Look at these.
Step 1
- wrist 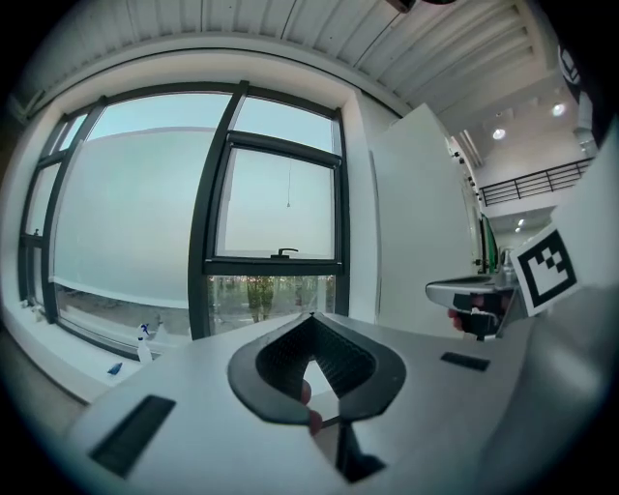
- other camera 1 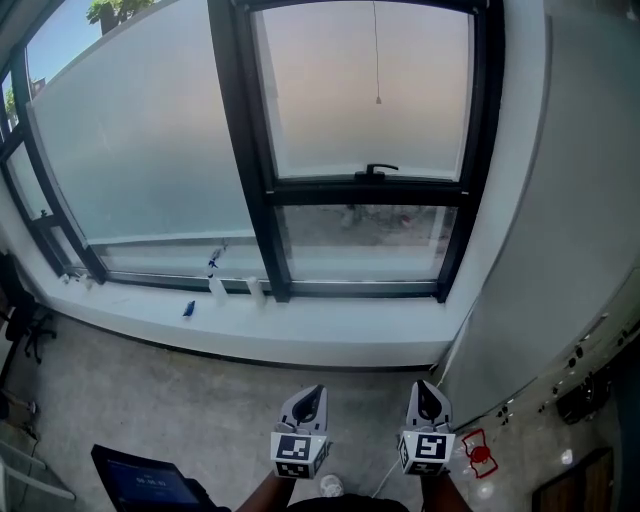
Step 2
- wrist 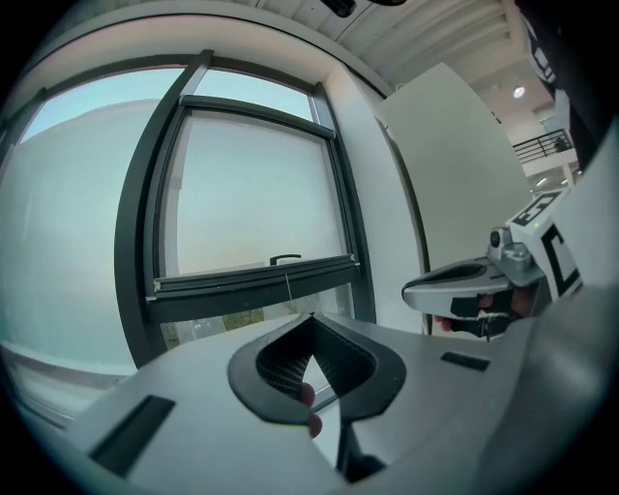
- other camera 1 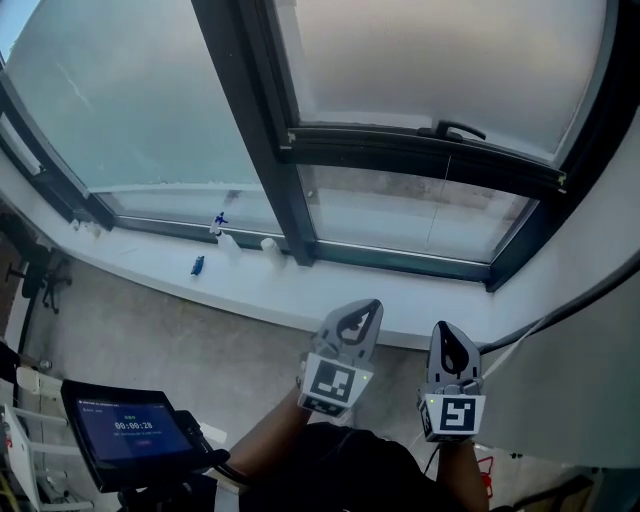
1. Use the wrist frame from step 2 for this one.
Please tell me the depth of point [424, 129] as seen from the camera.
39.1 cm
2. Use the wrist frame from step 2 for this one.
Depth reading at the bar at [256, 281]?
46.9 cm
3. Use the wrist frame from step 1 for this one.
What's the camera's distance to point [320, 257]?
101.7 cm
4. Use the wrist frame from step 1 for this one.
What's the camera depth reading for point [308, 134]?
107.9 cm
